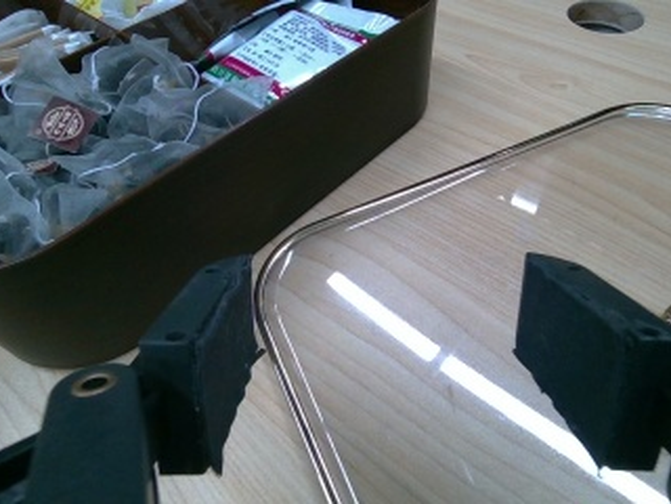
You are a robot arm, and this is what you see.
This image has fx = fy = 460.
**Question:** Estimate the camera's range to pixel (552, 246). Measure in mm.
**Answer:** 196 mm

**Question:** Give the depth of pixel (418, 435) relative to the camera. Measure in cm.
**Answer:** 15.3 cm

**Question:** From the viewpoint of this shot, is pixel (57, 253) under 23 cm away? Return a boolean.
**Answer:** true

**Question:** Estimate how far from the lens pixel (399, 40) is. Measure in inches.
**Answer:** 7.9 in

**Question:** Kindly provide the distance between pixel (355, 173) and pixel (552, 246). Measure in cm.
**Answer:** 10.0 cm

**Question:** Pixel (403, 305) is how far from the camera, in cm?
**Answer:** 18.4 cm

